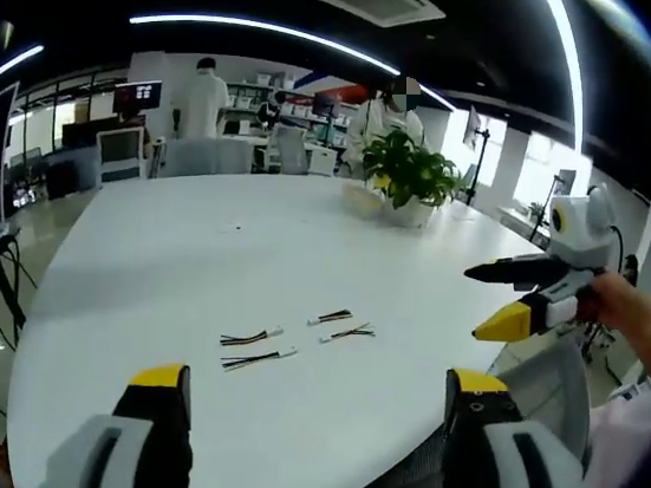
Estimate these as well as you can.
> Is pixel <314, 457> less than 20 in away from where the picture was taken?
Yes
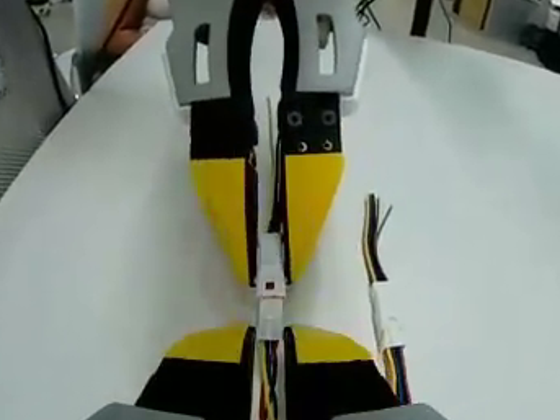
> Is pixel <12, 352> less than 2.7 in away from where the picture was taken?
No
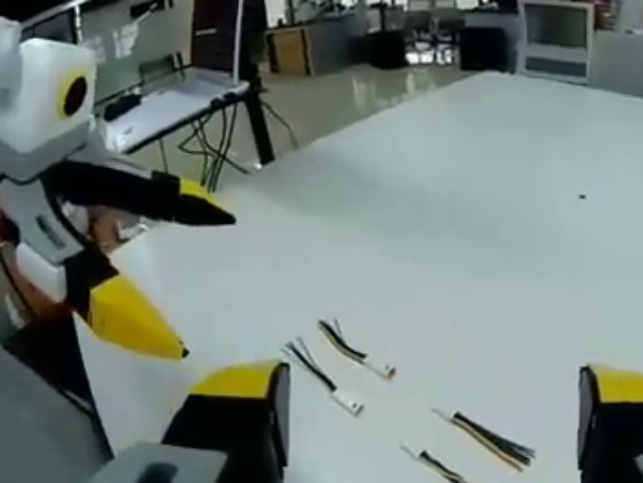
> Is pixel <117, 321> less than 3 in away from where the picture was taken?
No
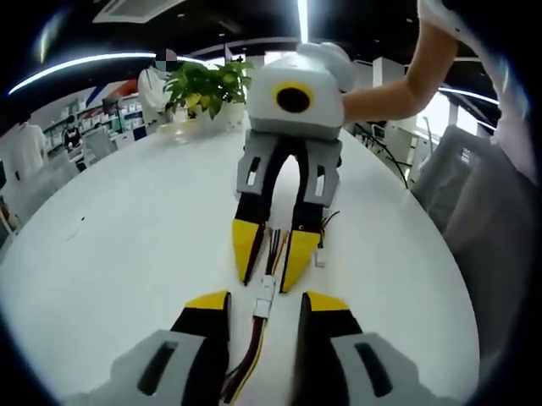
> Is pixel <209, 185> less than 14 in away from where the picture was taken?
Yes
